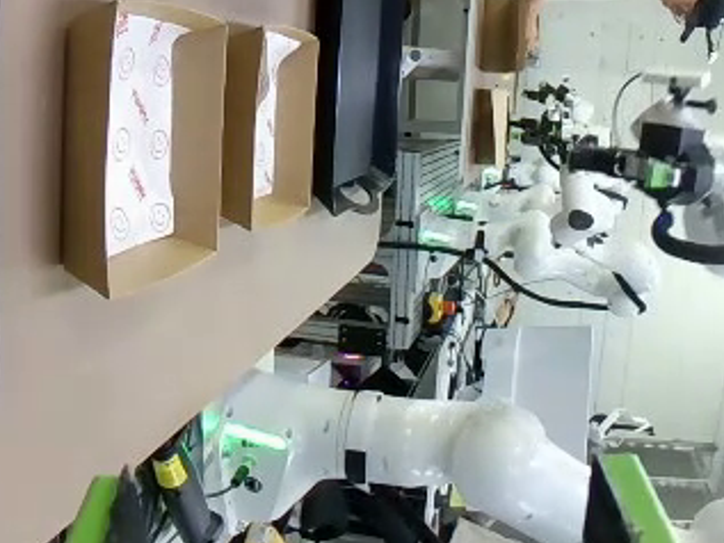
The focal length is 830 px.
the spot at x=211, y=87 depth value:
50 centimeters.
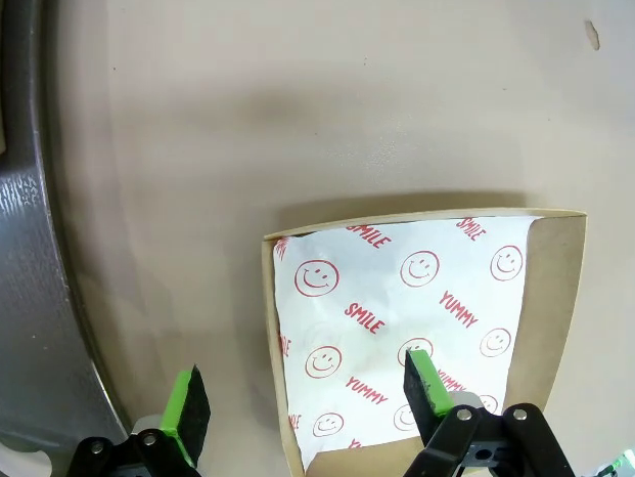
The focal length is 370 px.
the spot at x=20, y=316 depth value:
15 centimeters.
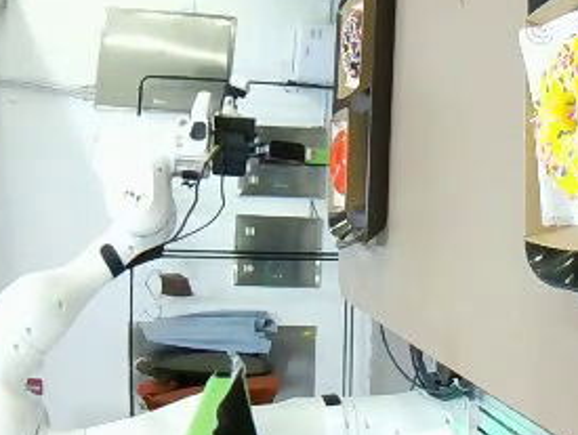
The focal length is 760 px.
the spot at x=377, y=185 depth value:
94 centimeters.
